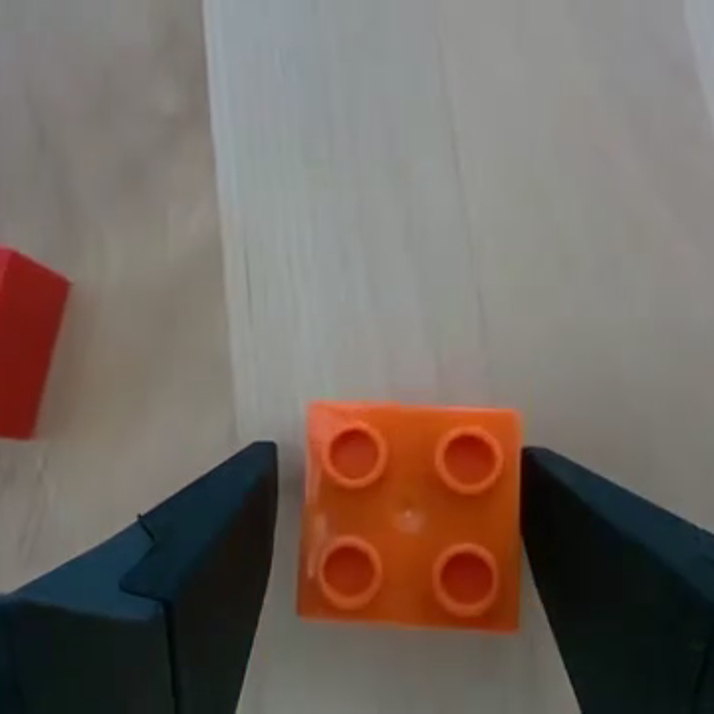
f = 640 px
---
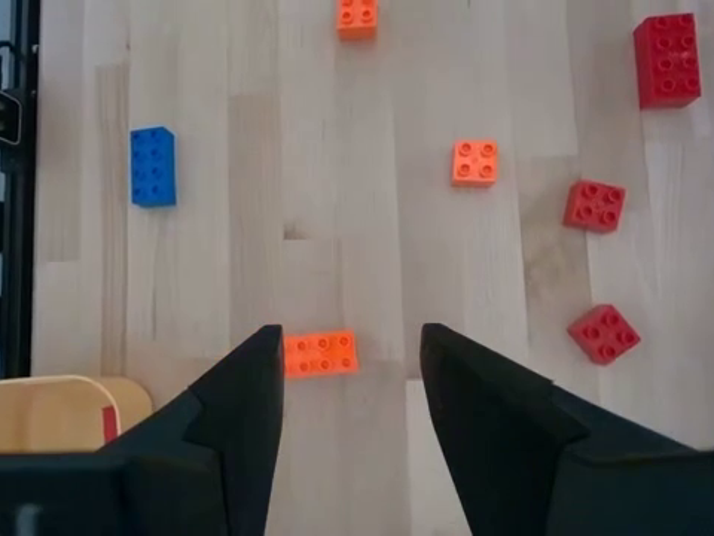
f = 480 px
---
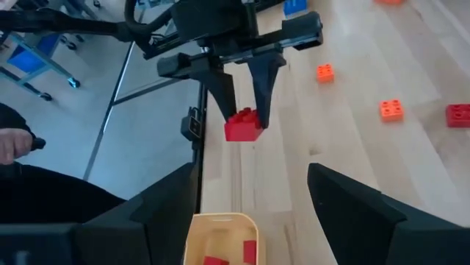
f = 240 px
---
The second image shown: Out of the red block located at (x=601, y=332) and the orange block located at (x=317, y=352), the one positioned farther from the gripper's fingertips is the red block.
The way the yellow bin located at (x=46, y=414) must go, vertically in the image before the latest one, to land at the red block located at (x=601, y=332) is up.
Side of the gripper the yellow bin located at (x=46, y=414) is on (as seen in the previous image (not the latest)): left
